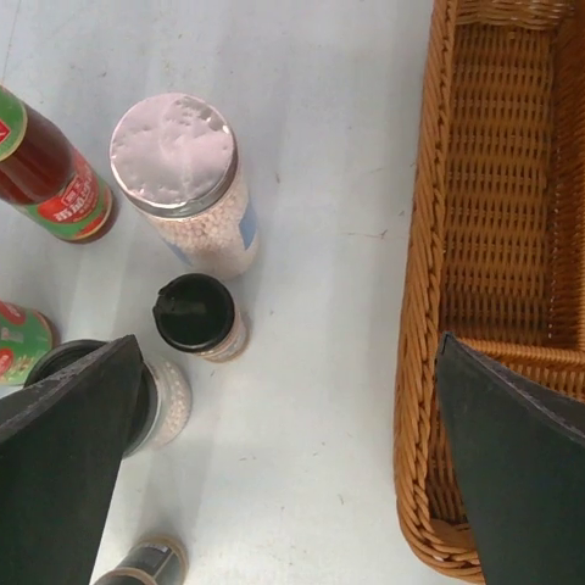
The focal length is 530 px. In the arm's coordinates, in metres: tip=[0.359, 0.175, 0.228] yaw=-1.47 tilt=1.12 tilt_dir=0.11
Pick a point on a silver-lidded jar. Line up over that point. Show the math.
Silver-lidded jar: pixel (184, 165)
Going straight down, the gripper lands at: (297, 387)
Gap right in the picture ≈ -0.047 m
Gap up in the picture ≈ 0.091 m
Picture right, in the arm's axes = (cos(yaw), sin(yaw)) = (cos(-1.47), sin(-1.47)) = (0.101, -0.995)
Picture up, in the arm's axes = (-sin(yaw), cos(yaw)) = (0.995, 0.101)
Move = gap right · picture right + gap up · picture up = -0.047 · (0.101, -0.995) + 0.091 · (0.995, 0.101) = (0.086, 0.056) m
Goal = tip + move = (0.359, 0.175) + (0.086, 0.056) = (0.445, 0.231) m
Distance to move = √(0.086² + 0.056²) = 0.103 m
Lined up before moving (within 0.02 m)? 0.103 ≥ 0.02, so no
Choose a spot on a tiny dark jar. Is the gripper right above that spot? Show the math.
Tiny dark jar: pixel (196, 313)
Going straight down, the gripper lands at: (297, 387)
Gap right in the picture ≈ -0.048 m
Gap up in the picture ≈ 0.032 m
Picture right, in the arm's axes = (cos(yaw), sin(yaw)) = (cos(-1.47), sin(-1.47)) = (0.101, -0.995)
Picture up, in the arm's axes = (-sin(yaw), cos(yaw)) = (0.995, 0.101)
Move = gap right · picture right + gap up · picture up = -0.048 · (0.101, -0.995) + 0.032 · (0.995, 0.101) = (0.027, 0.051) m
Goal = tip + move = (0.359, 0.175) + (0.027, 0.051) = (0.386, 0.226) m
Distance to move = √(0.027² + 0.051²) = 0.058 m
Lined up (within 0.02 m)? 0.058 ≥ 0.02, so no
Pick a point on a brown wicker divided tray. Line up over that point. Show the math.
Brown wicker divided tray: pixel (428, 245)
Going straight down, the gripper lands at: (297, 387)
Gap right in the picture ≈ 0.080 m
Gap up in the picture ≈ 0.080 m
Picture right, in the arm's axes = (cos(yaw), sin(yaw)) = (cos(-1.47), sin(-1.47)) = (0.101, -0.995)
Picture up, in the arm's axes = (-sin(yaw), cos(yaw)) = (0.995, 0.101)
Move = gap right · picture right + gap up · picture up = 0.080 · (0.101, -0.995) + 0.080 · (0.995, 0.101) = (0.088, -0.072) m
Goal = tip + move = (0.359, 0.175) + (0.088, -0.072) = (0.447, 0.103) m
Distance to move = √(0.088² + (-0.072)²) = 0.114 m
Lined up before moving (within 0.02 m)? 0.114 ≥ 0.02, so no
